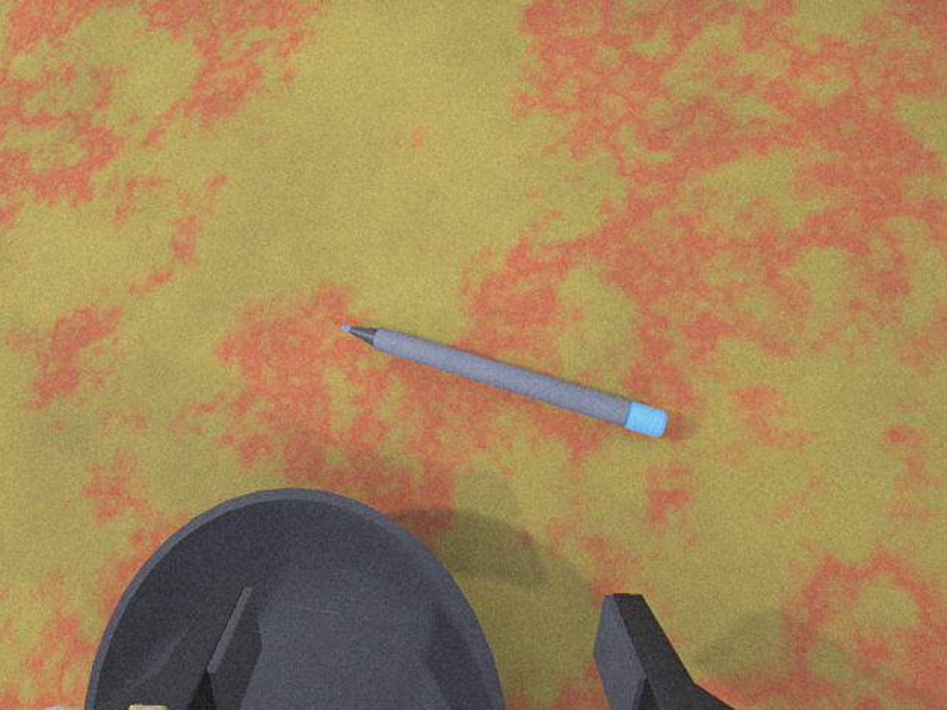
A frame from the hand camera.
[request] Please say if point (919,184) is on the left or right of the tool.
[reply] right
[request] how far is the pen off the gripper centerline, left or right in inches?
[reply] 1.0 in right
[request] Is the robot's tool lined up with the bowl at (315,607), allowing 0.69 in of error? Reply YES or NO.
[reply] NO
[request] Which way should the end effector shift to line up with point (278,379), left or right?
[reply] left
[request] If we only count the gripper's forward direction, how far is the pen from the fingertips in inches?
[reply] 2.0 in
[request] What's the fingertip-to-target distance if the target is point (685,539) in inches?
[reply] 2.9 in
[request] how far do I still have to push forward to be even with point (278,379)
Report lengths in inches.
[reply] 2.9 in
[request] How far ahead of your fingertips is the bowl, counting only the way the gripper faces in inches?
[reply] 1.1 in
